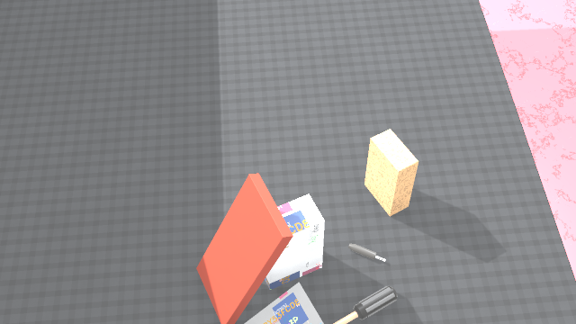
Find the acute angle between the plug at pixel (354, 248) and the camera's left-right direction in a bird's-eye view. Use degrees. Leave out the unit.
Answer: 26
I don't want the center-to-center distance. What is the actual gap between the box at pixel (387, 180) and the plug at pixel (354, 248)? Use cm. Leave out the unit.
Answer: 6.1
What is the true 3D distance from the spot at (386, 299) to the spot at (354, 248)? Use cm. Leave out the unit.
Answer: 8.3
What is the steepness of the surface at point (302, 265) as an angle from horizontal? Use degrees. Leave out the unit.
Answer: 90
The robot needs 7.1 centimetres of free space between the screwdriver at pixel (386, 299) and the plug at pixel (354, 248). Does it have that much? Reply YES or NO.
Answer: NO
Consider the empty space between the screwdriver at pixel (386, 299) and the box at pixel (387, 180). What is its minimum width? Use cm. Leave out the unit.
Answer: 10.7
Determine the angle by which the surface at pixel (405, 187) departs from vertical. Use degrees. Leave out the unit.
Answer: 0
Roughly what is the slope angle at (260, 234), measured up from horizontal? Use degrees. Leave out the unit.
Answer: 62
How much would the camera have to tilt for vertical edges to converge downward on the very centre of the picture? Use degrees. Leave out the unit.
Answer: 36
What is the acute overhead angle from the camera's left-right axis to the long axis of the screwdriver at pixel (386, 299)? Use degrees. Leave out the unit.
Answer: 31
